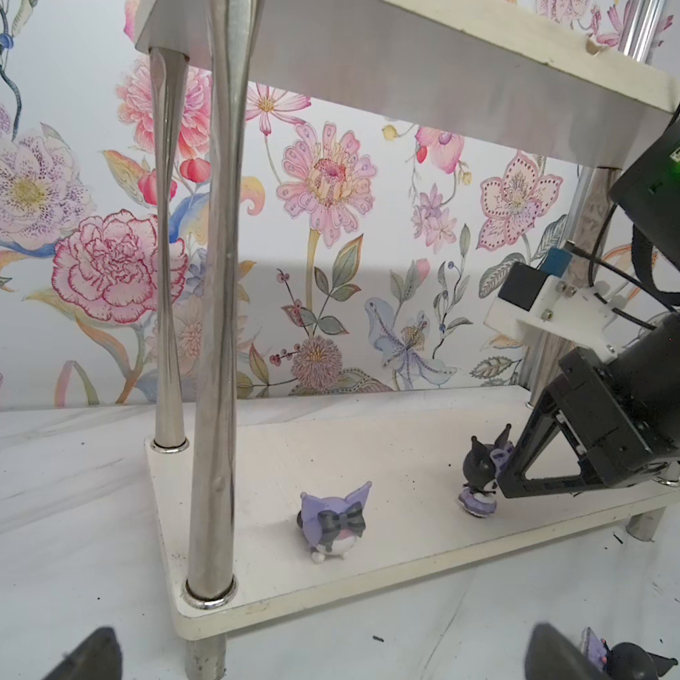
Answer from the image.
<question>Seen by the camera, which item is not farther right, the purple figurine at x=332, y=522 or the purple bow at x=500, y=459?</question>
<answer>the purple figurine</answer>
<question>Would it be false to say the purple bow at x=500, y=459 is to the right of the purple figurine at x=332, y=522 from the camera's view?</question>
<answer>no</answer>
